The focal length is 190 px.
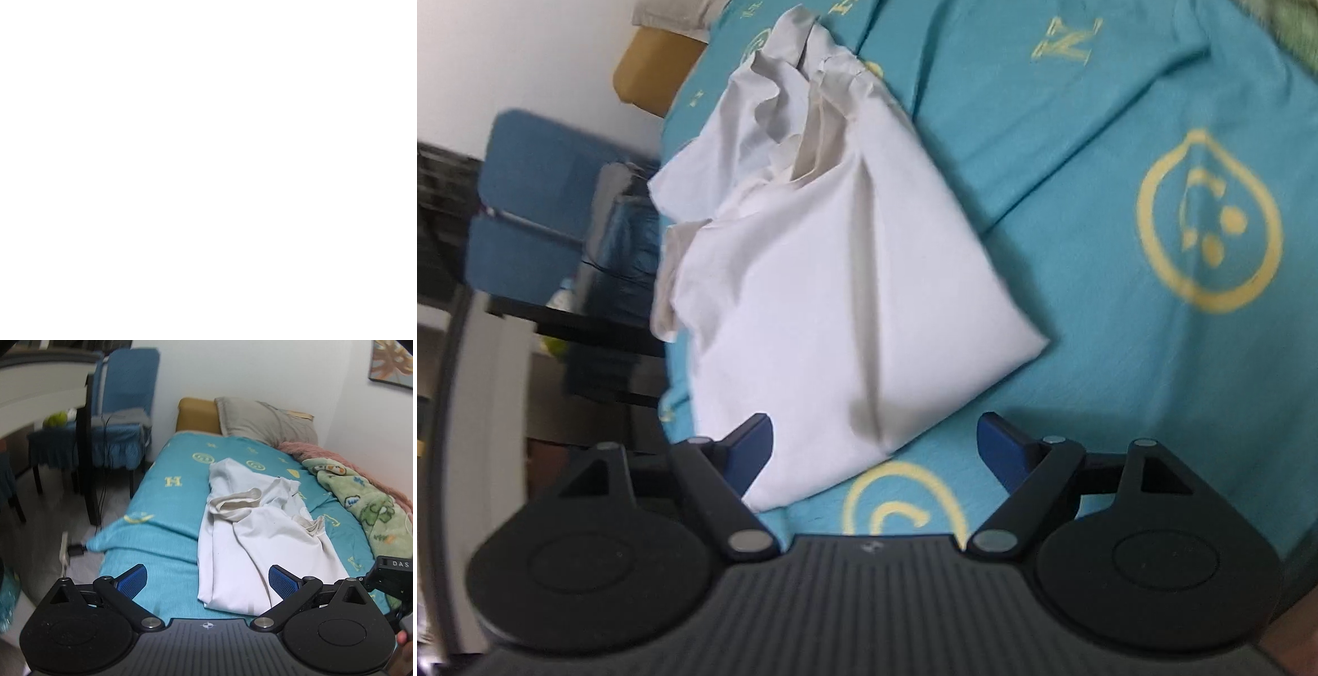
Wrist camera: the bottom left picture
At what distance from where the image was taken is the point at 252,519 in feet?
1.00

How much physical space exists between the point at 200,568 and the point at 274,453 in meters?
0.84

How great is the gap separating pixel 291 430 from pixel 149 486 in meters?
0.95

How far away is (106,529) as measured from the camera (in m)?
0.34

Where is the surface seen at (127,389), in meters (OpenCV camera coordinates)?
(-0.523, -0.844, 0.953)

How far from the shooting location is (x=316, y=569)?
0.964 ft

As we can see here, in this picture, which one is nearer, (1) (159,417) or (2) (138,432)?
(2) (138,432)

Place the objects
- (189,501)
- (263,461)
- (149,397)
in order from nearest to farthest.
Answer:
(189,501), (263,461), (149,397)

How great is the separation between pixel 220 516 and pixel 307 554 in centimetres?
17.5

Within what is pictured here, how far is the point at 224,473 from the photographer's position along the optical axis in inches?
17.14

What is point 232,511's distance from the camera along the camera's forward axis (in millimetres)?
329

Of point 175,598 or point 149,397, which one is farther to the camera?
point 149,397

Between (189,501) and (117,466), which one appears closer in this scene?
(189,501)

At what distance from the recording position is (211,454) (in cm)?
68.9

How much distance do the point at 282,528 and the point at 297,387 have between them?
1.25 meters

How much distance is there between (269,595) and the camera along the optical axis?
0.25m

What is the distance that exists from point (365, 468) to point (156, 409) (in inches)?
54.79

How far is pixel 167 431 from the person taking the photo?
3.921 ft

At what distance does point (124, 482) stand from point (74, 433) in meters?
0.48

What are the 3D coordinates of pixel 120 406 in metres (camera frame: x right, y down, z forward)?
(-0.577, -0.753, 1.007)

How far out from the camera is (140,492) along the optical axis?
45.3cm

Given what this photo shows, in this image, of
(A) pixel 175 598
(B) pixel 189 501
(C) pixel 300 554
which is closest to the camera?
(A) pixel 175 598

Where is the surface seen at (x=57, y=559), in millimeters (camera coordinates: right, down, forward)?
(-649, 168, 626)
